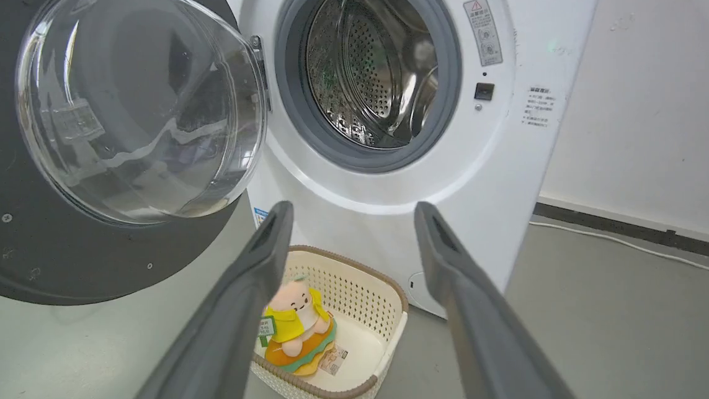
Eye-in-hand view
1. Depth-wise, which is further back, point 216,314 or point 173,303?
Point 173,303
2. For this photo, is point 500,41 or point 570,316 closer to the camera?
Point 500,41
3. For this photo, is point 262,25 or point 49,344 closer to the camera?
Point 262,25
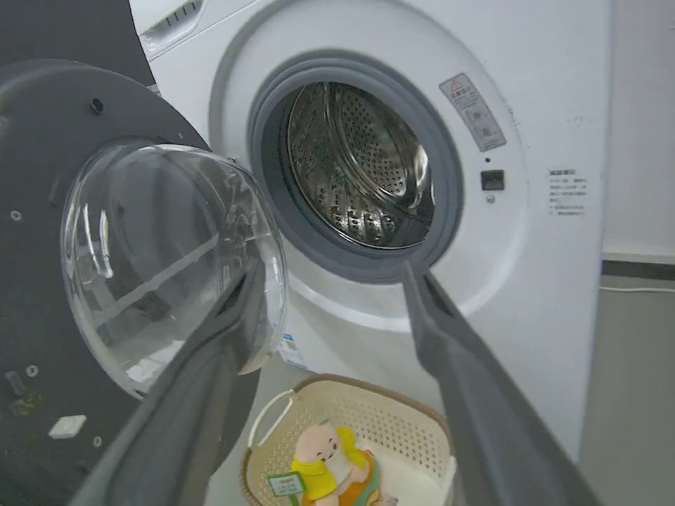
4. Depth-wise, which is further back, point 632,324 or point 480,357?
Point 632,324
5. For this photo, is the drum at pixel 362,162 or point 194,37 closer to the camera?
Point 194,37
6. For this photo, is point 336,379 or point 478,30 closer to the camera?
Point 478,30
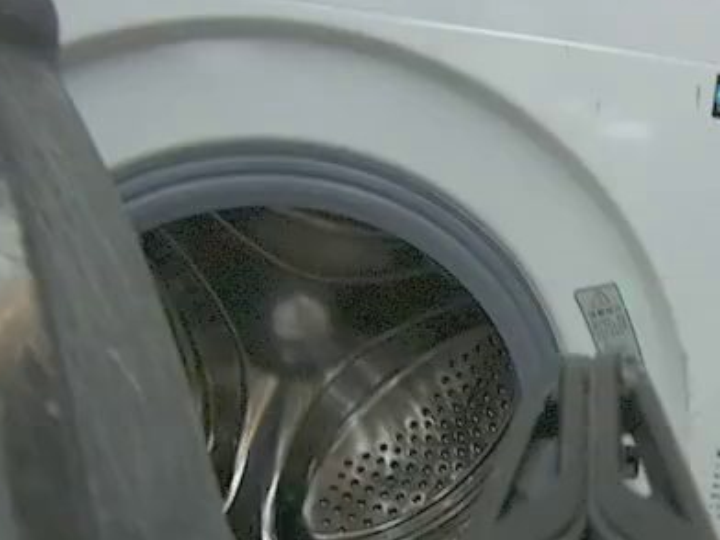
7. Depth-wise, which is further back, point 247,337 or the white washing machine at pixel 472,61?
Point 247,337
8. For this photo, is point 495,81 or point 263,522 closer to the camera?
Point 495,81
